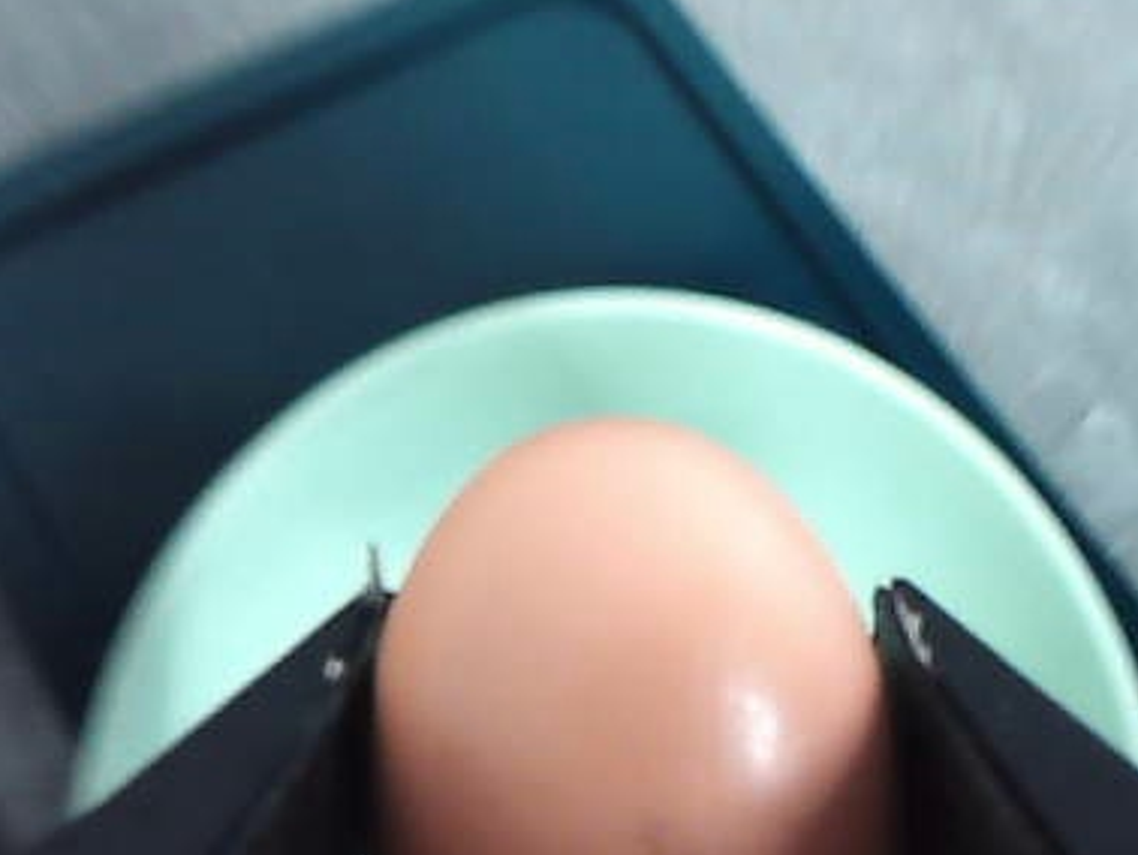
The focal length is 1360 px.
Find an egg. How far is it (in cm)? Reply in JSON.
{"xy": [639, 775], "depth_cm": 9.9}
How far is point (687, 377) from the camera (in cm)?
21.2
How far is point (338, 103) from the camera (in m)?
0.274
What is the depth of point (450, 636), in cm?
10.8
